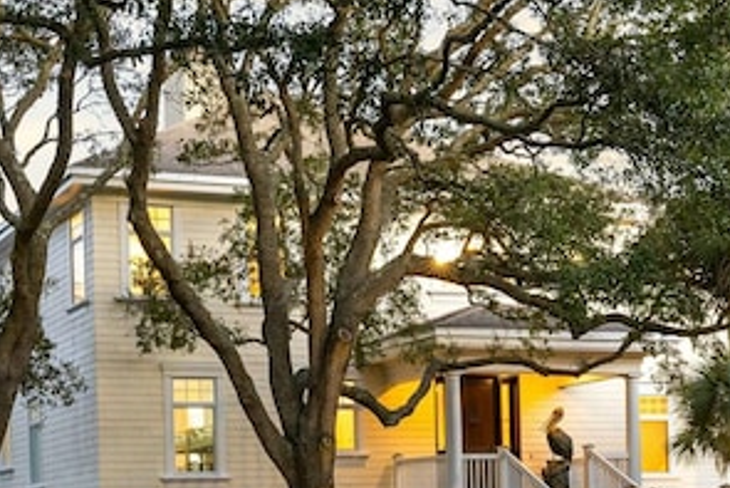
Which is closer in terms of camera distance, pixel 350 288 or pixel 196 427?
pixel 350 288

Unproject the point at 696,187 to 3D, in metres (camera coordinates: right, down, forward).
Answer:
(3.01, -0.52, 16.64)

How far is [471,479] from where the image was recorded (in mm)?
30069

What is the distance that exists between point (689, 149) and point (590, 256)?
5.64m

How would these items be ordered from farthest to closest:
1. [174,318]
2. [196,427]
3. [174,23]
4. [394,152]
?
1. [196,427]
2. [174,318]
3. [394,152]
4. [174,23]

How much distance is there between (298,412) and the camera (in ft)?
66.8

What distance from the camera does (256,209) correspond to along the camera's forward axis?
68.8 feet

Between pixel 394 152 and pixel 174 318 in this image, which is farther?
pixel 174 318

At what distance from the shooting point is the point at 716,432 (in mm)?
27261

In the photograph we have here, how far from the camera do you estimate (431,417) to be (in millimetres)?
32171

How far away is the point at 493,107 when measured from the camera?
72.3ft

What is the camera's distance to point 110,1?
13.5 meters

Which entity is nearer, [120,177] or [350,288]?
[350,288]

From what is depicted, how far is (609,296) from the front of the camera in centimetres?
1988

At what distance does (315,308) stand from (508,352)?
7530 mm

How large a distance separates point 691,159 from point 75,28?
526 cm

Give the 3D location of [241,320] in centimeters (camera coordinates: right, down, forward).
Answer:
(-208, 129, 3054)

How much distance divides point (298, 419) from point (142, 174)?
10.7 feet

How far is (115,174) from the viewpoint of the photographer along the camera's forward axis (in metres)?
26.8

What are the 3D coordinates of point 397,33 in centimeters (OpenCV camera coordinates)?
(31, -204, 1770)

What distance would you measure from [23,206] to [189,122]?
12531 mm

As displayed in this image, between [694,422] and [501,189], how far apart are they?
7716 millimetres

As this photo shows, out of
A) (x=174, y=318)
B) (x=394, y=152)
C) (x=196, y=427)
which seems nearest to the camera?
(x=394, y=152)
